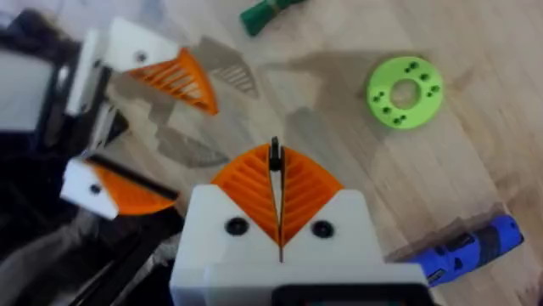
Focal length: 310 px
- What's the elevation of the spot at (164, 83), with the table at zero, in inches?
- It's 6.6 inches up.
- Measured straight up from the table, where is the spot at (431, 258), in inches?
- Its height is 1.2 inches.
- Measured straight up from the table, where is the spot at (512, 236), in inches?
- Its height is 1.4 inches.
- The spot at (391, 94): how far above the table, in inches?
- Its height is 0.0 inches.
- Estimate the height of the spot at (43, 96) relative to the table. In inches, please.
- Its height is 7.9 inches.
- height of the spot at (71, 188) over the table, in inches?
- Its height is 7.2 inches.
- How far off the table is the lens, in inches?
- It's 16.4 inches up.
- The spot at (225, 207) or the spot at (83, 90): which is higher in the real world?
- It's the spot at (225, 207).
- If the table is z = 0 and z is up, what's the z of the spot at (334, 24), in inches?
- It's 0.0 inches up.
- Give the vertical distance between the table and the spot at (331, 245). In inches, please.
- It's 12.8 inches up.
